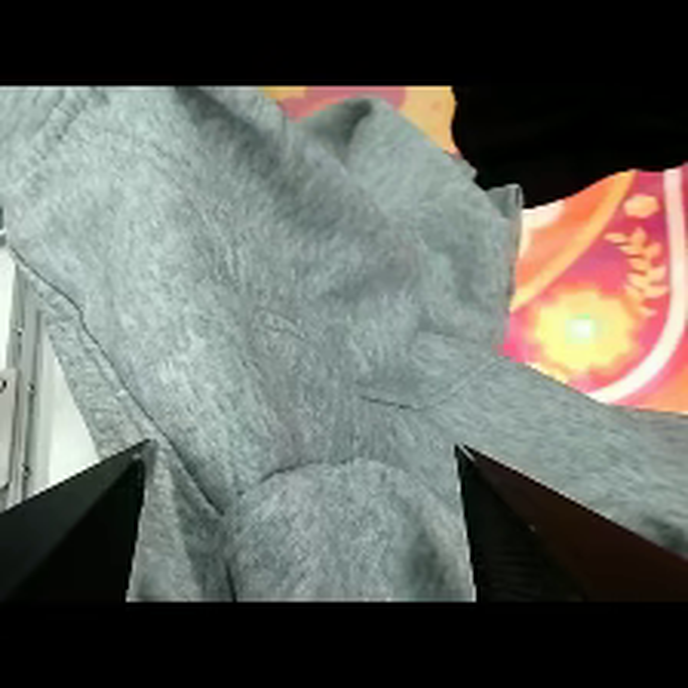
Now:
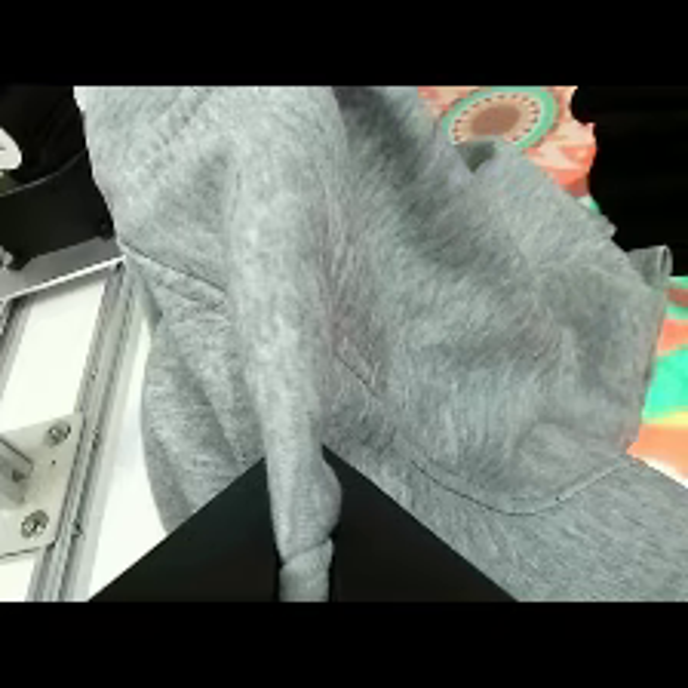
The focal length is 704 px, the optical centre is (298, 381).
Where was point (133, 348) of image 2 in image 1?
hidden
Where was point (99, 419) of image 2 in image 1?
[32, 374]
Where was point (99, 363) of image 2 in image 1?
[23, 320]
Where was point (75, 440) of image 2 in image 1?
[10, 394]
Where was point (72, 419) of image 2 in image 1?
[6, 374]
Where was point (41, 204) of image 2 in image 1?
out of view
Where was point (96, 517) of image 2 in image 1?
[42, 462]
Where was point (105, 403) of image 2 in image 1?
[35, 357]
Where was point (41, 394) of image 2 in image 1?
out of view
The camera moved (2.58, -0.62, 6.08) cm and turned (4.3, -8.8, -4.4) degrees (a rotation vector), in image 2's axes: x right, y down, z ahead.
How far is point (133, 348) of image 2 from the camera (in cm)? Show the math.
Match in image 1: hidden, so can't triangulate
Depth ~ 60.6 cm
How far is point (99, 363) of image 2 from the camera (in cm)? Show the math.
Match in image 1: (23, 320)
Lens distortion: small
With the camera's turn undone = (23, 320) rotated by (-4.3, 8.8, 4.4) degrees = (145, 359)
Shift in x = 145 - 99 = 46 px
Pixels from centre = 145 - 298 = -153 px
Depth = (focal length * move right - pixels from centre * move ahead) / shift = (704 * 2.58 - (-153) * 6.08) / 46 = (1816.32 - (-930.24)) / 46 = 2746.56 / 46 = 59.7 cm
